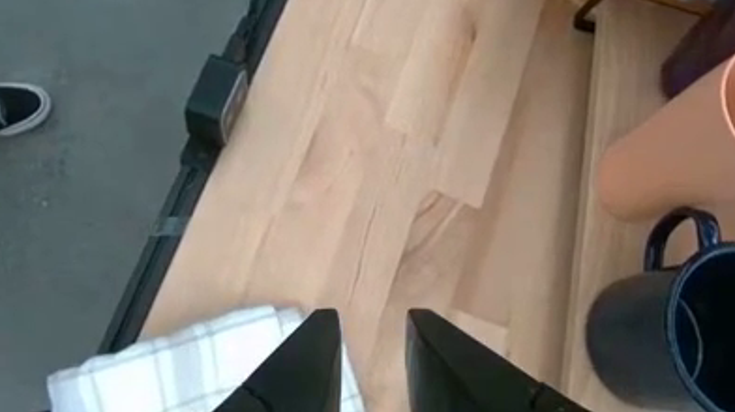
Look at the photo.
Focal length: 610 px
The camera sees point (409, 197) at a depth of 0.46 m.
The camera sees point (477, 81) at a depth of 0.50 m.
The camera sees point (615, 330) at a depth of 0.39 m.
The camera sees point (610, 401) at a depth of 0.41 m.
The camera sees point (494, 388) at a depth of 0.08 m.
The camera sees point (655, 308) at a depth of 0.35 m.
